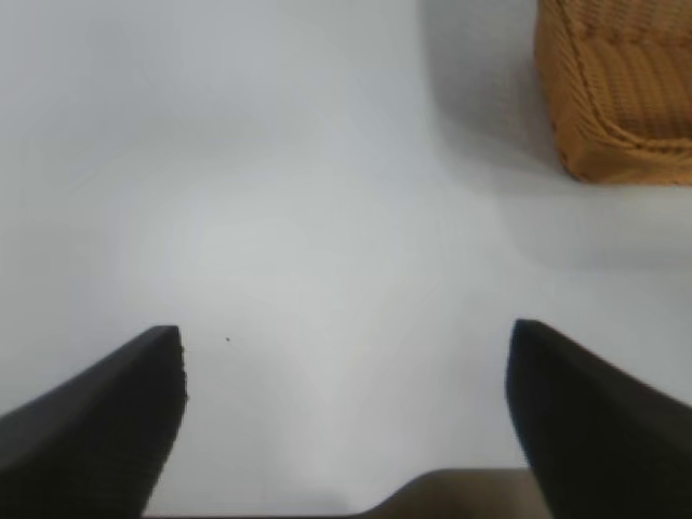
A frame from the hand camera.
1. Tell me which of point (564, 374) and point (182, 199) is more distant from the lens.
A: point (564, 374)
B: point (182, 199)
B
2. From the camera, how far is point (527, 187)?
A: 7.8 centimeters
B: 40.7 centimeters
C: 13.5 centimeters
D: 23.4 centimeters
B
3. I want to know how far point (213, 82) is from the camera.
A: 4.6 centimeters
B: 19.9 centimeters
C: 41.6 centimeters
D: 9.6 centimeters
C
4. How far from the camera would you say point (297, 402) is?
A: 32.9 centimeters
B: 21.9 centimeters
A
5. Is point (334, 136) more distant from the camera than 100 centimeters?
A: No
B: Yes
A
6. Check: point (558, 474) nearer than 18 centimeters to camera?
A: No
B: Yes
B
7. Find the distance between point (564, 374) and point (334, 136).
A: 51.4 centimeters
B: 80.1 centimeters
C: 33.1 centimeters
C
